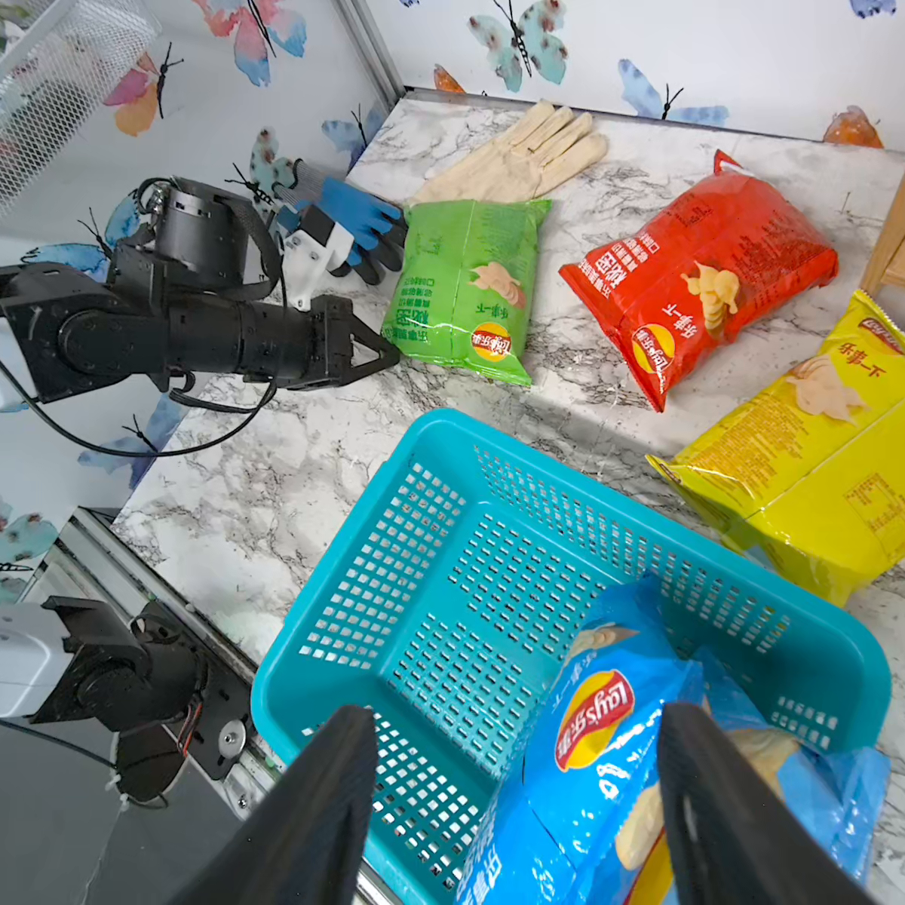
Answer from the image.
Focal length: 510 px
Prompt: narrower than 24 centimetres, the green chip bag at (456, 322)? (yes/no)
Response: yes

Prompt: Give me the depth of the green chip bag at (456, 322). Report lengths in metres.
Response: approx. 0.489 metres

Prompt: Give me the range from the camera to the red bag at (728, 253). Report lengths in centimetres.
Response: approx. 42.7 centimetres

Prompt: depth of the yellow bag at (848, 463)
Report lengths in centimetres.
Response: approx. 34.5 centimetres

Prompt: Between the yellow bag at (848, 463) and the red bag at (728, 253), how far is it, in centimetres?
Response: approx. 18.8 centimetres

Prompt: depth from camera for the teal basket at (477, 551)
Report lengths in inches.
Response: approx. 18.5 inches

